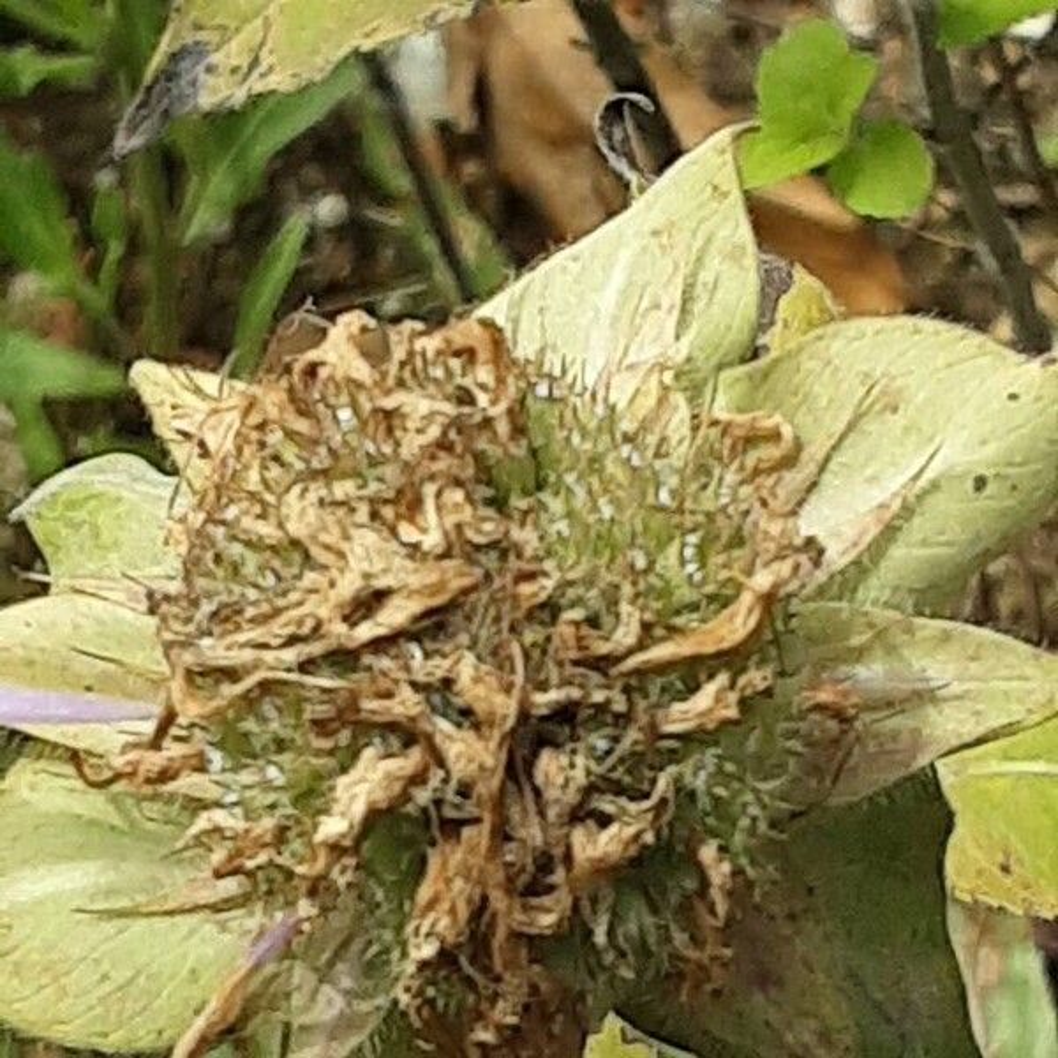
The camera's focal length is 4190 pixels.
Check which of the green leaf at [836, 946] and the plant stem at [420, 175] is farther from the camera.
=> plant stem
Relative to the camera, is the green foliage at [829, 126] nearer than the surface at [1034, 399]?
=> no
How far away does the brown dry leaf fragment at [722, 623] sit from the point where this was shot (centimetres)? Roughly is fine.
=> 16
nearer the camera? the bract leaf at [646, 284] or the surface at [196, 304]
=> bract leaf at [646, 284]
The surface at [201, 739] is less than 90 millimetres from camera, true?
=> no
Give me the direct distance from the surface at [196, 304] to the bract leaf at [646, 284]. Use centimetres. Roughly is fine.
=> 14
